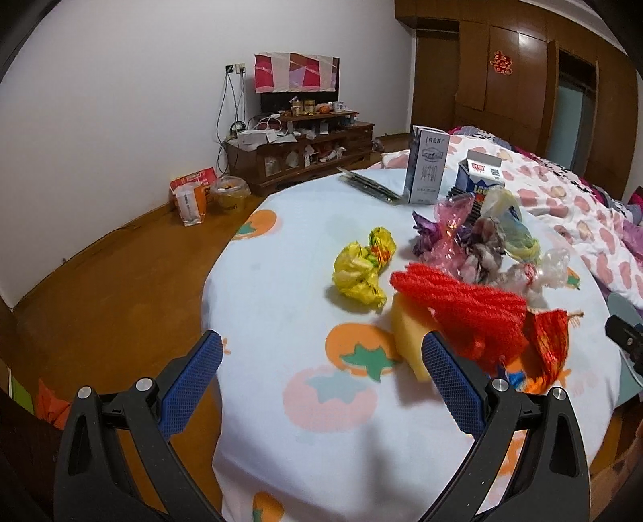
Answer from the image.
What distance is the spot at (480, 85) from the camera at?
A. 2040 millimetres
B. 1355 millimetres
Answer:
A
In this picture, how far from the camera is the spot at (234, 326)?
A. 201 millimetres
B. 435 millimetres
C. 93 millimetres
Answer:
A
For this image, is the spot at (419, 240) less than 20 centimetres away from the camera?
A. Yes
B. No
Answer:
B
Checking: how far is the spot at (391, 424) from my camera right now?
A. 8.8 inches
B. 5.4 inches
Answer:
B
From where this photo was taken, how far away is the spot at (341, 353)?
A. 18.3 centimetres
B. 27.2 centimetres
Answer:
A
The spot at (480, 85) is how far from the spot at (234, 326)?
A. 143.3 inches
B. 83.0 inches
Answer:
A
